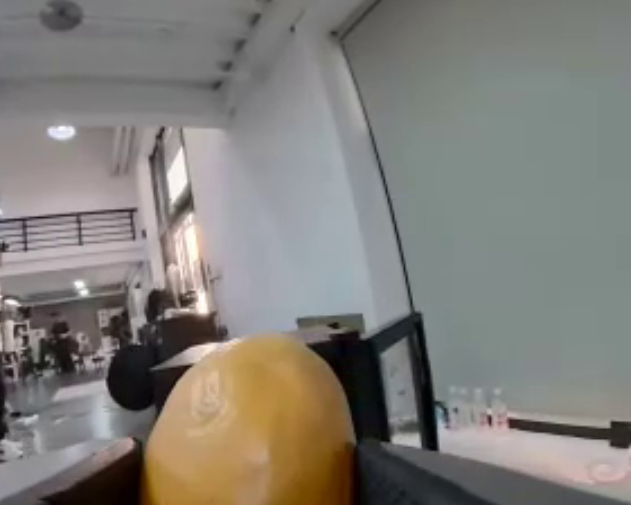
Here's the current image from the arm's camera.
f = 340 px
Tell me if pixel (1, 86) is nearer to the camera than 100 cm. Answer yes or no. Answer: no
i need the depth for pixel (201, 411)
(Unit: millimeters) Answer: 75 mm
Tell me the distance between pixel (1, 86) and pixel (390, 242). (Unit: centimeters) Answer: 296.8 cm
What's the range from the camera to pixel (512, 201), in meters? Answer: 1.425 m
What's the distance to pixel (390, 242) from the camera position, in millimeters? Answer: 1899 mm
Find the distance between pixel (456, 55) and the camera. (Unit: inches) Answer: 60.2 in
